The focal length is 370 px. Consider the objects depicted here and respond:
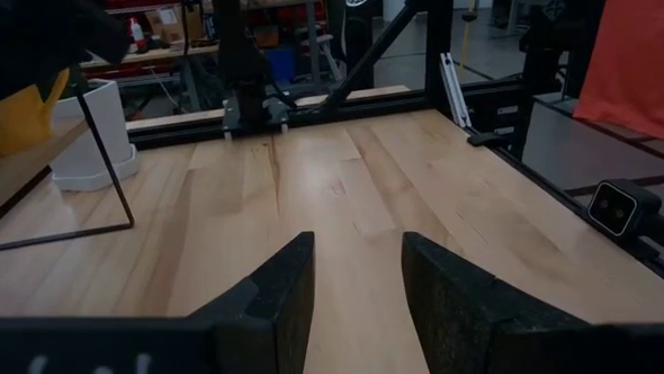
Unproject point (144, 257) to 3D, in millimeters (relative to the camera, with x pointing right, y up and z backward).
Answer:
(-212, -80, -409)

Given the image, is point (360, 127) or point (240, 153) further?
point (360, 127)

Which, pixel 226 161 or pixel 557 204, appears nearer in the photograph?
pixel 557 204

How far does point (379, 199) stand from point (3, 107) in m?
0.386

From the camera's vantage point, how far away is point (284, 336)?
6.4cm

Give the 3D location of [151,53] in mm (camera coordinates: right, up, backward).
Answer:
(-1306, 964, -2615)

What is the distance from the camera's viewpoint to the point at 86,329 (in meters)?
0.035

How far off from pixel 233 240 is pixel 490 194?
0.323 meters

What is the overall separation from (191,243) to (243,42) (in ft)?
1.160

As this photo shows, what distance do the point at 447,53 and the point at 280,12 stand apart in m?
2.704

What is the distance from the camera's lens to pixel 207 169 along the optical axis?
586 millimetres

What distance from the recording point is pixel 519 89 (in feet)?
2.489

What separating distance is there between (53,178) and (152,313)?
361 millimetres

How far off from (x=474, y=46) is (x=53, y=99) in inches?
180.95

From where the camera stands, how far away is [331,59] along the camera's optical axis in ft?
9.218

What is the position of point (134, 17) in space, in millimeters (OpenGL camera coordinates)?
(-1491, 1278, -2724)

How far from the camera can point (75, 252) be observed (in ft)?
1.392

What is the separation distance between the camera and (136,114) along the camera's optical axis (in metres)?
3.008

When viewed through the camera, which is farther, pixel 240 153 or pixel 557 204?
pixel 240 153

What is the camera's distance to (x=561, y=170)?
231.8 centimetres

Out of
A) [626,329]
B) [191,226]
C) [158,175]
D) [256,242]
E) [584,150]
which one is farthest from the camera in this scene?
[584,150]

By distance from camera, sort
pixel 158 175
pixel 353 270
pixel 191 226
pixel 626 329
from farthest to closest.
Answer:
pixel 158 175, pixel 191 226, pixel 353 270, pixel 626 329

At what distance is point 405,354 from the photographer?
0.283m
